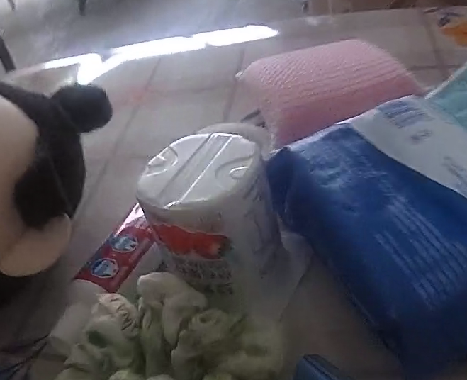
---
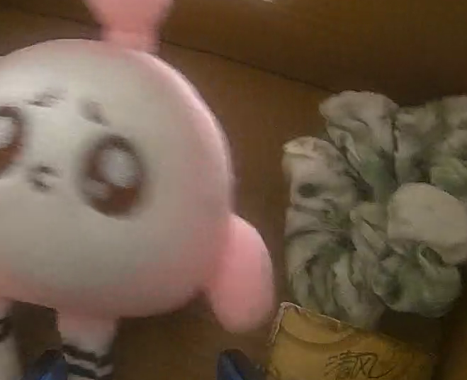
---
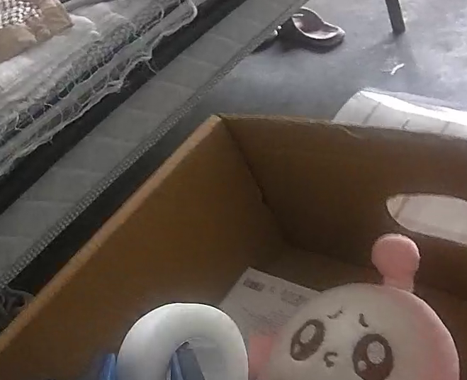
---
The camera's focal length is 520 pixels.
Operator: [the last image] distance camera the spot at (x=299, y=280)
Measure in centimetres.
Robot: 33.1 cm
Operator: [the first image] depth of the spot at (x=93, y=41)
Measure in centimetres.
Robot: 176.5 cm
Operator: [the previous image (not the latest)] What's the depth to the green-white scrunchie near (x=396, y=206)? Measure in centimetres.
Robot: 15.0 cm
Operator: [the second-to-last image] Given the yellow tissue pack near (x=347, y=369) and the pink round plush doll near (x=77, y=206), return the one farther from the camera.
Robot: The yellow tissue pack
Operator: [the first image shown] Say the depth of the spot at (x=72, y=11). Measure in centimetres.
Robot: 213.9 cm
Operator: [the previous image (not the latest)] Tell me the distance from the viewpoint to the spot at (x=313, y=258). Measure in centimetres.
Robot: 16.3 cm
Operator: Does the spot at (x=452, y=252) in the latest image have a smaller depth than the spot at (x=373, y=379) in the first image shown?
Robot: No
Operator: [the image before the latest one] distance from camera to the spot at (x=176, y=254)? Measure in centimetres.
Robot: 13.8 cm
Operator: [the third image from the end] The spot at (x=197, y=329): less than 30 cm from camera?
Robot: Yes
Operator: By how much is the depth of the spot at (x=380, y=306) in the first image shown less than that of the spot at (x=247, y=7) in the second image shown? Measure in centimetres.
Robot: 3.3 cm
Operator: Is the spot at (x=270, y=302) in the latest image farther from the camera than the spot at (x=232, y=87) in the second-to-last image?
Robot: Yes
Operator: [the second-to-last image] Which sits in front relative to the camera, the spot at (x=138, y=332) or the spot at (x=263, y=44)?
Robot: The spot at (x=138, y=332)
